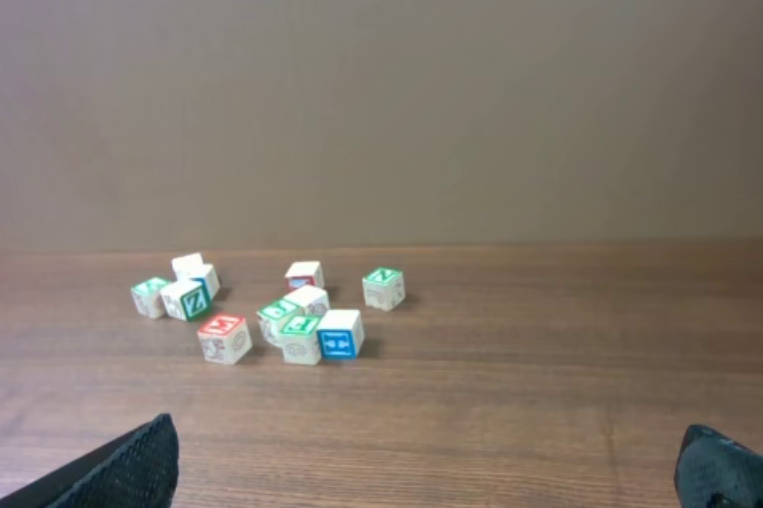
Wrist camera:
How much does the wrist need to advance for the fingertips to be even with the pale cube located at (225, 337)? About 0.295 m along the axis.
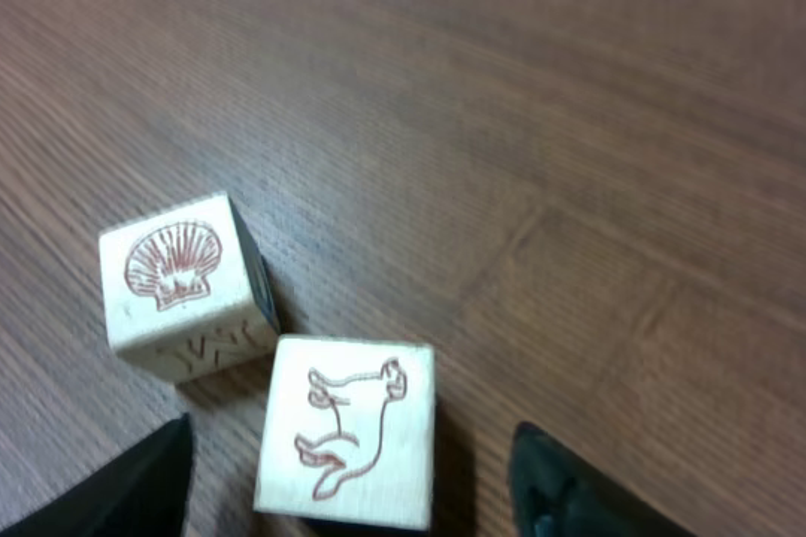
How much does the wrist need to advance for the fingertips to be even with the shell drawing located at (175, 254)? About 0.023 m along the axis.
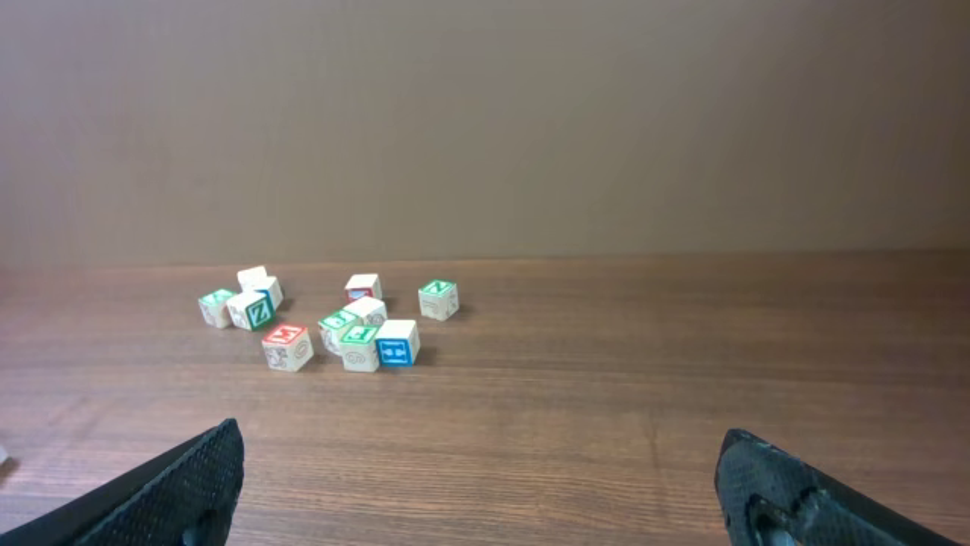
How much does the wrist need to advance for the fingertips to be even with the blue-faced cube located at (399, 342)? About 0.293 m along the axis.
